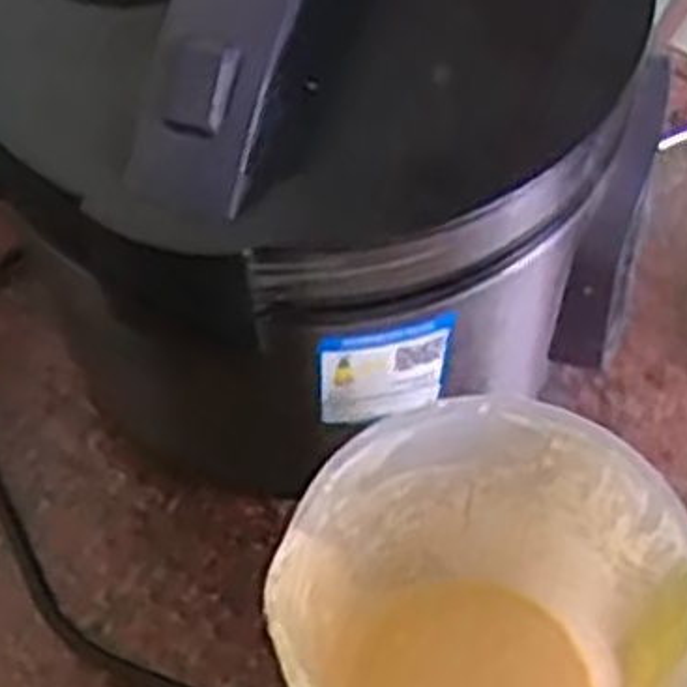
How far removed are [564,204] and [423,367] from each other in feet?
0.242

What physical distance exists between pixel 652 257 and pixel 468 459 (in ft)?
0.712

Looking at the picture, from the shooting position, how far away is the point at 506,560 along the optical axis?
0.515 m

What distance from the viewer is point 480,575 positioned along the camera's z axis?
0.529 m

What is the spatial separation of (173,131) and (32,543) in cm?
25.3

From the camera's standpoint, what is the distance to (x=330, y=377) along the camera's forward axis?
44.3 cm

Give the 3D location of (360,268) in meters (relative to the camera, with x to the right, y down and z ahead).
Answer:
(0.005, -0.021, 0.388)

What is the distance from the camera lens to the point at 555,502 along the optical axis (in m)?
0.456

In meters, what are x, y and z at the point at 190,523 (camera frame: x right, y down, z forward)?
(-0.064, 0.076, 0.566)

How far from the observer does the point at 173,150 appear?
0.379 metres

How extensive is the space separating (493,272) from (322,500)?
0.290 feet

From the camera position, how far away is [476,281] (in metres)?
0.415

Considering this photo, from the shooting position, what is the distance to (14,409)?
599 millimetres

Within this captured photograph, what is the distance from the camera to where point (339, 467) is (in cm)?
40.8

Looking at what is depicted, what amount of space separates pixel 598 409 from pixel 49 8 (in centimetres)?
29.3

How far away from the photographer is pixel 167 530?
0.565 meters

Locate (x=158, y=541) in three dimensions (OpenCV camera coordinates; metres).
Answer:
(-0.077, 0.084, 0.563)

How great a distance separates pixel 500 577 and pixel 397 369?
0.130 m
